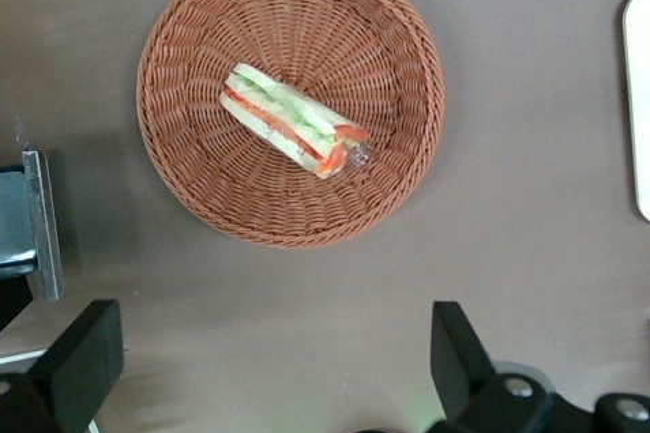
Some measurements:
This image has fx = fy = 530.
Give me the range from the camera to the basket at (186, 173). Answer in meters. 0.537 meters
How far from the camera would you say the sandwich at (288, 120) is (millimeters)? 462 millimeters
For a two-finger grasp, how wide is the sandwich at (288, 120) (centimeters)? 5.5 centimeters
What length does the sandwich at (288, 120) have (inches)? 6.3 inches
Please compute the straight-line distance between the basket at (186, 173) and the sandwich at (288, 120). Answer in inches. 5.6 inches
